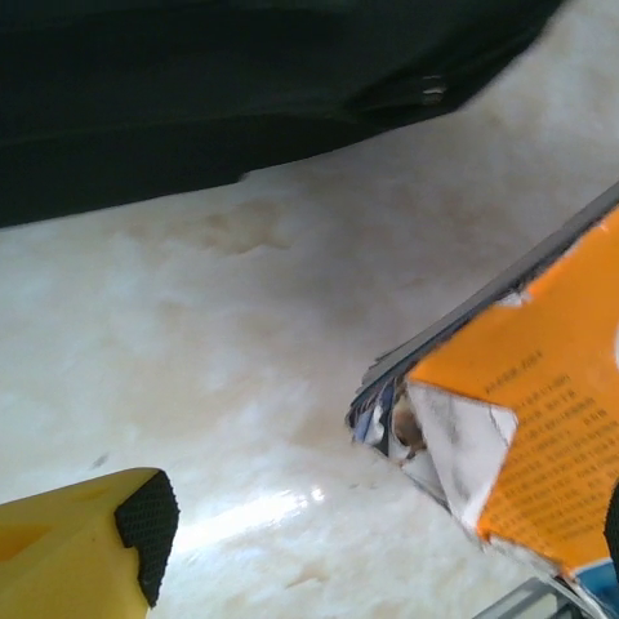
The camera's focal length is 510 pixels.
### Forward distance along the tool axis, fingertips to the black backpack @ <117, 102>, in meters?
0.067 m.

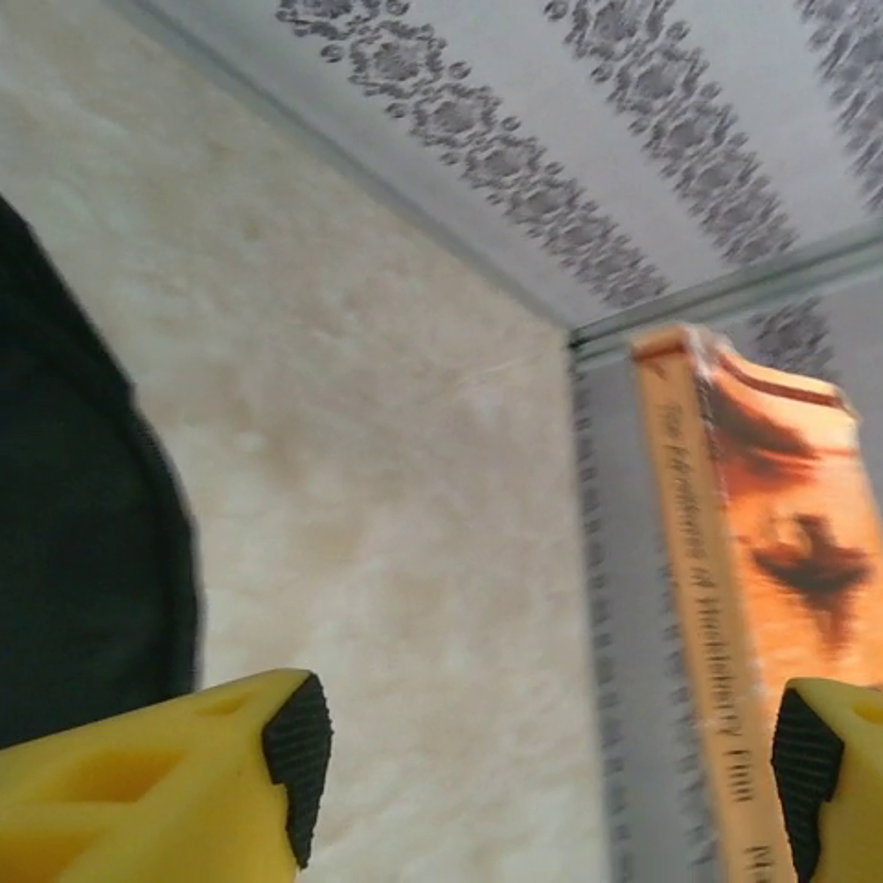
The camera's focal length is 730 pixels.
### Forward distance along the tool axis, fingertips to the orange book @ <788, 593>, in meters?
0.096 m.

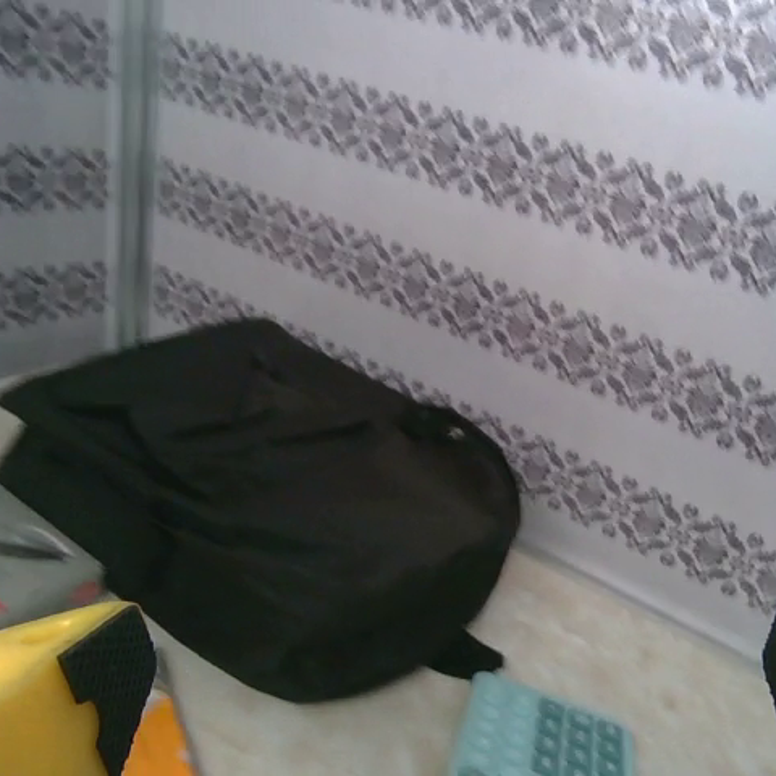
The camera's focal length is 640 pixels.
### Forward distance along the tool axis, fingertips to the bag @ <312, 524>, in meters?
0.284 m.

